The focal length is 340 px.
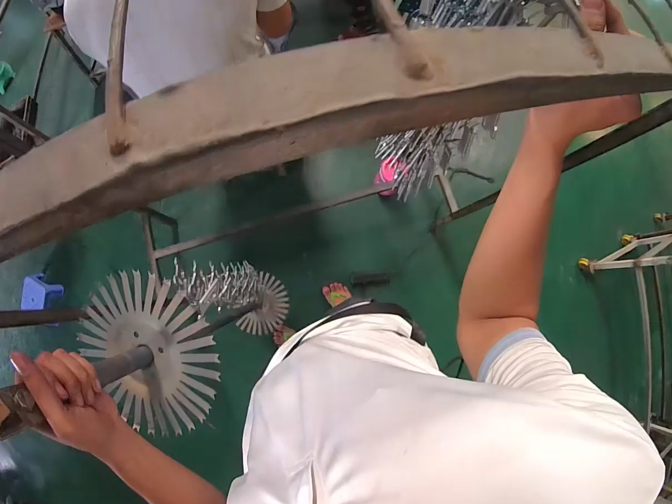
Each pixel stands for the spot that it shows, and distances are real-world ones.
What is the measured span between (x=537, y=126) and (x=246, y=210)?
1.447 m

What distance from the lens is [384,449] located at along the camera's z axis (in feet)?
0.662

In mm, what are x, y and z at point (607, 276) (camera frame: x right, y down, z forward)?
(1612, 194, 1577)

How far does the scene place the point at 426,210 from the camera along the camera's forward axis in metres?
1.593

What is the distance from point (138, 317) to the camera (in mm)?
366

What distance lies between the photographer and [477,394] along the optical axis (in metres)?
0.217

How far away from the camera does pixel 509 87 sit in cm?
10.7

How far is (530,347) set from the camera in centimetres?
26.9

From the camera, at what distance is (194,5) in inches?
16.68

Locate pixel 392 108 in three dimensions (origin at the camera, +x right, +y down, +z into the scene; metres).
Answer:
(0.018, -0.046, 0.103)

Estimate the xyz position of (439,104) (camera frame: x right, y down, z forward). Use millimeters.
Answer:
(36, -51, 108)

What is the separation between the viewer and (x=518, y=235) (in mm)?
290

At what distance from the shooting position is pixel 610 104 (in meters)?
0.174
